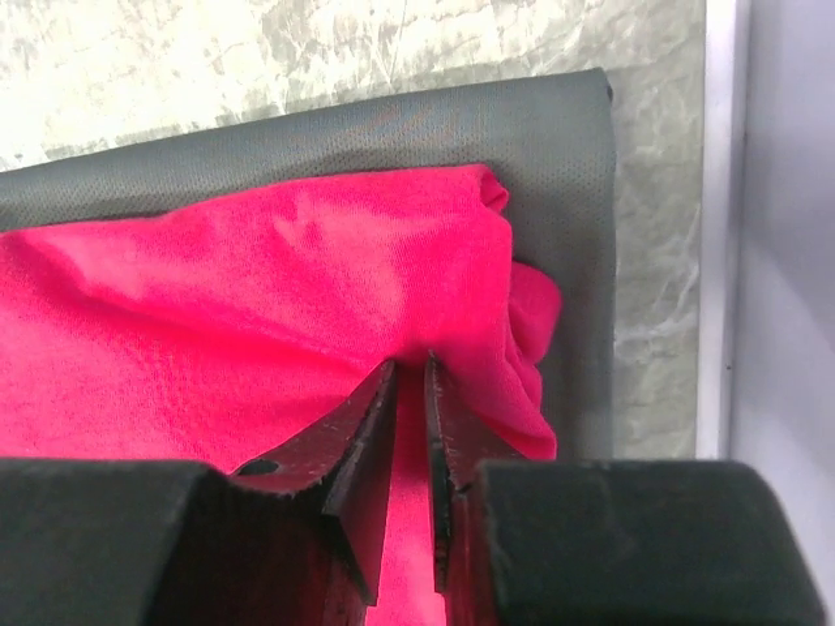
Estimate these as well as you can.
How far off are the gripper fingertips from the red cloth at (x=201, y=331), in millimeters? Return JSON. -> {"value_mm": 59}
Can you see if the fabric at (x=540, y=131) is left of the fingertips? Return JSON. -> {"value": false}
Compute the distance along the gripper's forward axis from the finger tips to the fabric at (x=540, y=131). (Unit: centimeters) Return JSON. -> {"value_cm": 4.2}
